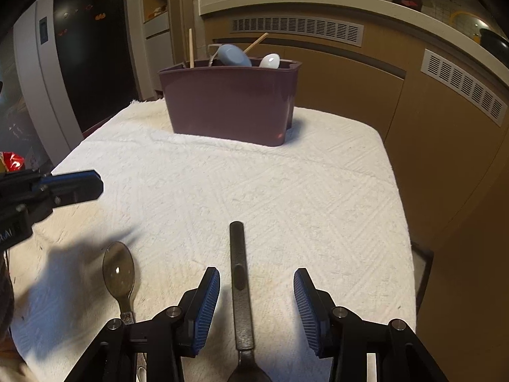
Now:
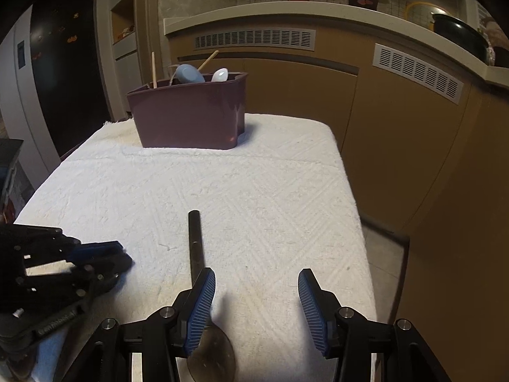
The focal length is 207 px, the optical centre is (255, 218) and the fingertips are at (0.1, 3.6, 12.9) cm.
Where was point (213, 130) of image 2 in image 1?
[259, 123]
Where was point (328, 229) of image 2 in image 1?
[384, 260]
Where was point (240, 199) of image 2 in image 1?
[291, 212]
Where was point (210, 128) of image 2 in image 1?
[256, 120]
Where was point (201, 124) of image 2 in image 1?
[245, 114]
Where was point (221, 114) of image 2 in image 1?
[270, 105]
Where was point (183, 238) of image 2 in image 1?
[223, 256]
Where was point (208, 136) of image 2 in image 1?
[253, 129]
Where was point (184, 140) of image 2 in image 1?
[224, 130]
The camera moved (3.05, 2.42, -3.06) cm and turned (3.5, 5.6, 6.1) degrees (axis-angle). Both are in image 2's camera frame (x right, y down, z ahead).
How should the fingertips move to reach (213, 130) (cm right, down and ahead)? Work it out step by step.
Same point in image 1: (259, 123)
Lens distortion: too large to triangulate
Depth by eye ≈ 27.1 cm
Right of the camera ≈ -6.0 cm
Down from the camera ≈ -12.5 cm
From the fingertips = (right, down, depth) − fingertips = (-6.0, -12.5, 27.1) − (0.1, 3.6, 12.9) = (-6.1, -16.1, 14.2) cm
Is that point where the fingertips would close? no
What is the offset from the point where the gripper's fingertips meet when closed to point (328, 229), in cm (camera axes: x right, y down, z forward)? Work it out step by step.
Same point in image 1: (384, 260)
Lens distortion: too large to triangulate
Depth by eye ≈ 19.4 cm
Right of the camera ≈ 7.2 cm
Down from the camera ≈ 1.1 cm
From the fingertips = (right, down, depth) − fingertips = (7.2, 1.1, 19.4) − (0.1, 3.6, 12.9) = (7.1, -2.5, 6.5) cm
Is that point where the fingertips would close? no
